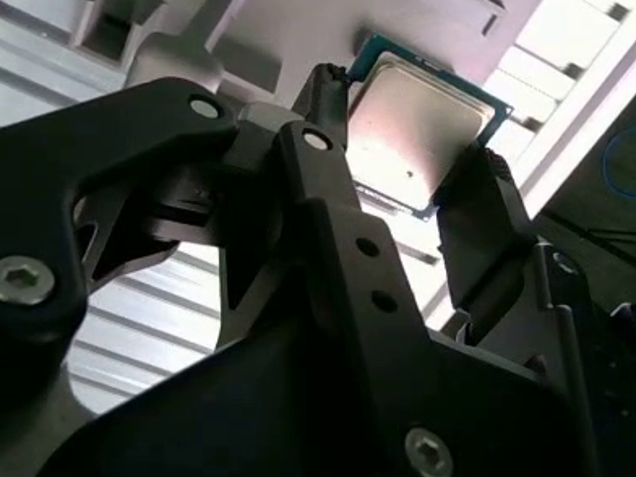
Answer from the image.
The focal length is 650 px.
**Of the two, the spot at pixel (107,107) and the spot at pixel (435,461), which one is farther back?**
The spot at pixel (107,107)

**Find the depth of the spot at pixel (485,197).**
Roughly 13.9 cm

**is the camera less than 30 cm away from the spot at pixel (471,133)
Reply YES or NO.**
YES

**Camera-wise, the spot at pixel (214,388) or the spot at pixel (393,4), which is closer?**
The spot at pixel (214,388)

